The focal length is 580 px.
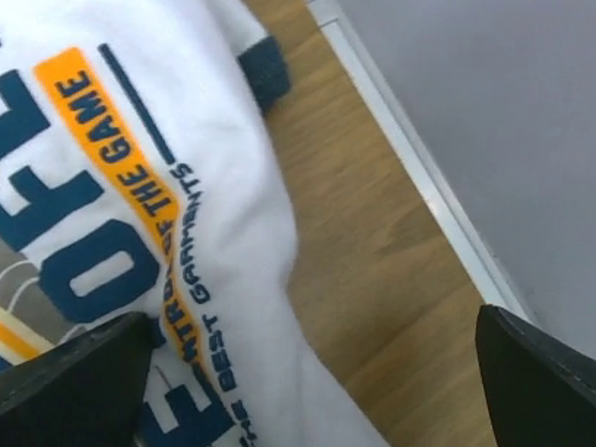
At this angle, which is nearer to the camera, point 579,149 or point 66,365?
point 66,365

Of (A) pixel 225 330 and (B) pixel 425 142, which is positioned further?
(B) pixel 425 142

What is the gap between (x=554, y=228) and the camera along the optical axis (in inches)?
7.47

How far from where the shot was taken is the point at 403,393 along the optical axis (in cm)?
17.0

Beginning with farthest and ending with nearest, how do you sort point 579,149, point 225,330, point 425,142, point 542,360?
point 425,142 → point 579,149 → point 225,330 → point 542,360

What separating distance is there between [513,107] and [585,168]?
3.0 cm

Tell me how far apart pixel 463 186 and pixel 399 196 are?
2.6cm

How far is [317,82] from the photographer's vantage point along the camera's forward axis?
0.181m

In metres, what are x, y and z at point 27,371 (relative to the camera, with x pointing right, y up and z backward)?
(-0.048, -0.026, -0.103)

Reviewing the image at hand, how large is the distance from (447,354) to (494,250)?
4.0 cm

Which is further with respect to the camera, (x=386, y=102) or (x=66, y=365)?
(x=386, y=102)

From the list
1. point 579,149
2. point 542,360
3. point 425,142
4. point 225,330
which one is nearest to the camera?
point 542,360

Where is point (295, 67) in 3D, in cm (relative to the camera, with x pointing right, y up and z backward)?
(0.0, 4.8, -18.1)

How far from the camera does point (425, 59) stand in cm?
19.6

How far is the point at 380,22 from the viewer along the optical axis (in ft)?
0.638

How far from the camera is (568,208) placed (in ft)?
0.603

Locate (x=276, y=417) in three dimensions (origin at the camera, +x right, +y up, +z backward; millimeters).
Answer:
(-5, -46, -137)

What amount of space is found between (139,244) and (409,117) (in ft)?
0.323

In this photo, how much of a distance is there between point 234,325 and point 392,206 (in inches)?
2.67

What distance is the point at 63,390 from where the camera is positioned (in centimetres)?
10.4

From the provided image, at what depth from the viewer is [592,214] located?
0.176 m

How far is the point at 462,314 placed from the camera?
17.8cm

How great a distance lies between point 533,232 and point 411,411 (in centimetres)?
7.3
